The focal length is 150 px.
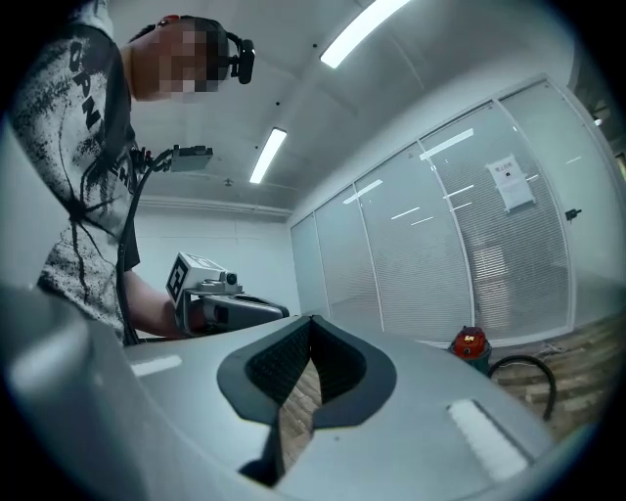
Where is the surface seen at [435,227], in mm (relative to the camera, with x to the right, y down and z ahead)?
(1284, -189, 1309)

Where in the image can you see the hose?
(553, 385)

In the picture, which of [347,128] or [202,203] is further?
[202,203]

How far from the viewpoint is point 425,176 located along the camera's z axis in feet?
4.45

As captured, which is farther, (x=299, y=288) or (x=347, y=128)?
(x=299, y=288)

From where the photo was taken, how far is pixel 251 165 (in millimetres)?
3117

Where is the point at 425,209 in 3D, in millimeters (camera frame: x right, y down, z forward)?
(1231, -391, 1390)

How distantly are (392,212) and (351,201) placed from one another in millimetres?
728

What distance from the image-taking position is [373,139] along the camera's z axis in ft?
6.17

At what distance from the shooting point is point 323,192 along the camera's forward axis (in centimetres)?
282.8

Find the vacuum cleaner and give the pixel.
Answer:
(469, 344)

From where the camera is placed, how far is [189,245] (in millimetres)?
2634

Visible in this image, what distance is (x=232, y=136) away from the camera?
7.438 ft

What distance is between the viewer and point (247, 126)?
7.051 feet

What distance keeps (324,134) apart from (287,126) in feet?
2.38

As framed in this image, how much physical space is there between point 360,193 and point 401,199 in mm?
664

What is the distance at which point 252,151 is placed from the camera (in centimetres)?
271.7

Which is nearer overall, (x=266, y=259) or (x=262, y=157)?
(x=262, y=157)

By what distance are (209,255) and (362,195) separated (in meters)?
3.23
